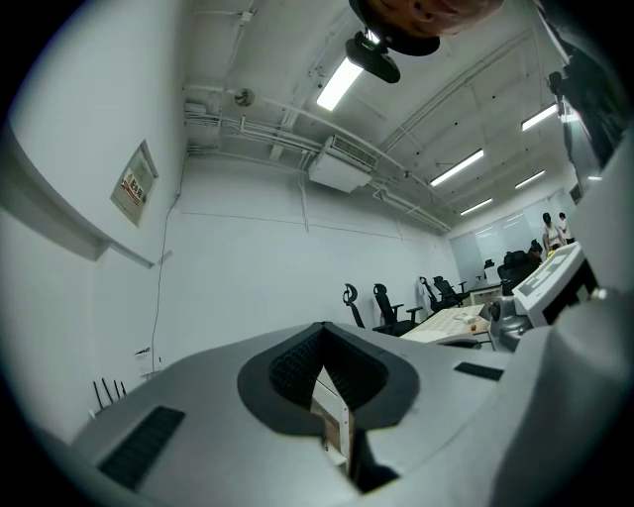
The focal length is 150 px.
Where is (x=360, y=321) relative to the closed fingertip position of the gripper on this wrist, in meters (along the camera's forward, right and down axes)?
(1.091, 0.340, 0.533)

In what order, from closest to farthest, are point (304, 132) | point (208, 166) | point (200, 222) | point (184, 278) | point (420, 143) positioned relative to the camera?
point (184, 278) < point (200, 222) < point (208, 166) < point (304, 132) < point (420, 143)

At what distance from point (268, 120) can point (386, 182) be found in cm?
222.4

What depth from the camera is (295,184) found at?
82.92 inches

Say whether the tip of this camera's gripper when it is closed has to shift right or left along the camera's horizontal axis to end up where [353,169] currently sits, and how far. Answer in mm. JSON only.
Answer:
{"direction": "right", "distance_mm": 463}

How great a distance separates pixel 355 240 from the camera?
7.797 ft

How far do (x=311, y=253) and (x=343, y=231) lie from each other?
70.7cm

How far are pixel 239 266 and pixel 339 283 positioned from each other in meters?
1.259

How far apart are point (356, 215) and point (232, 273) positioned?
2.136 meters

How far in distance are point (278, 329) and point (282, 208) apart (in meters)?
1.472

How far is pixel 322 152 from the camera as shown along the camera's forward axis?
1743mm

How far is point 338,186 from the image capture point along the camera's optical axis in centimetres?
224.6

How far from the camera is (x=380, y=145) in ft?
6.764

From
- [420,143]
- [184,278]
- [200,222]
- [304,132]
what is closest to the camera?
[184,278]

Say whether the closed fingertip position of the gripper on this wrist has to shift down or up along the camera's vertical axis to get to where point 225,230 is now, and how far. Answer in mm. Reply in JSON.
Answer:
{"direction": "up", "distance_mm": 309}

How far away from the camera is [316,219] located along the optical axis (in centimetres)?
211.7

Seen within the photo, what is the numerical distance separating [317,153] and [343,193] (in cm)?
89.2

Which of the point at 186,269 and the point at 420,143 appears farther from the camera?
the point at 420,143

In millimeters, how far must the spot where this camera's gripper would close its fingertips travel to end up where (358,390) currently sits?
54

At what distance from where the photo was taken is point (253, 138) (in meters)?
1.460

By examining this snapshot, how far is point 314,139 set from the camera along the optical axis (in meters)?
1.913

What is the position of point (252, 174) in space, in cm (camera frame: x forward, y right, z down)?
(179.5, -91.8, -107.2)

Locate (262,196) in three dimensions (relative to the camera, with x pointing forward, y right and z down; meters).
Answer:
(1.797, -0.747, -0.739)

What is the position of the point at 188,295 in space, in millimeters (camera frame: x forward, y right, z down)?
(1129, -1247, 402)

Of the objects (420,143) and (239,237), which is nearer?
(239,237)

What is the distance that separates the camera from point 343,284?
2012mm

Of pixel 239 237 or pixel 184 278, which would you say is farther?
pixel 239 237
